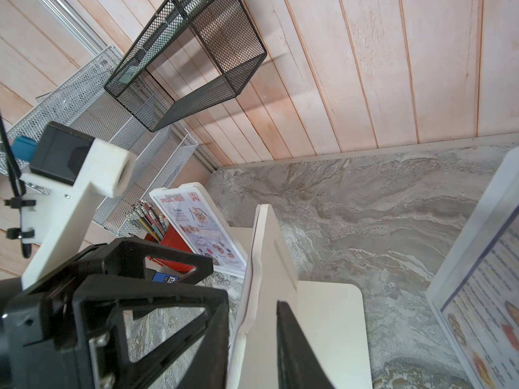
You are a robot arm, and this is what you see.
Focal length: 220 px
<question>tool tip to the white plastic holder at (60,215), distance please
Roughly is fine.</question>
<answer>Distance is 0.13 meters.</answer>
